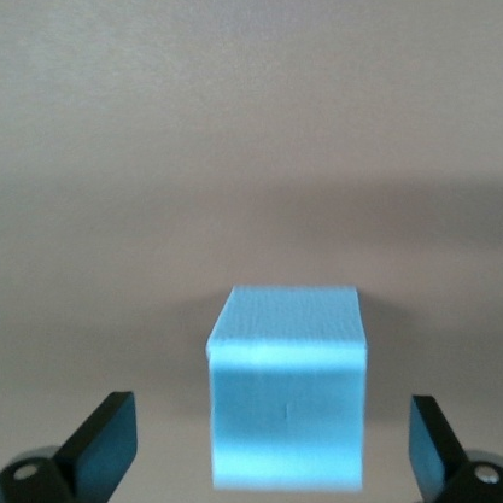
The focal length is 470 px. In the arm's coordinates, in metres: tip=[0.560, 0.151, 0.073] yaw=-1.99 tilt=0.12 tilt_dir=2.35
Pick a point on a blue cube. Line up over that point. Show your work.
Blue cube: pixel (287, 403)
Going straight down, the gripper lands at: (277, 405)
Gap right in the picture ≈ 0.004 m
Gap up in the picture ≈ 0.001 m
Picture right, in the arm's axes = (cos(yaw), sin(yaw)) = (cos(-1.99), sin(-1.99)) = (-0.407, -0.913)
Picture up, in the arm's axes = (-sin(yaw), cos(yaw)) = (0.913, -0.407)
Move = gap right × picture right + gap up × picture up = 0.004 × (-0.407, -0.913) + 0.001 × (0.913, -0.407) = (-0.001, -0.004) m
Goal = tip + move = (0.560, 0.151) + (-0.001, -0.004) = (0.559, 0.147) m
Length of the move = √((-0.001)² + (-0.004)²) = 0.004 m
Already lined up (within 0.02 m)? 0.004 < 0.02, so yes
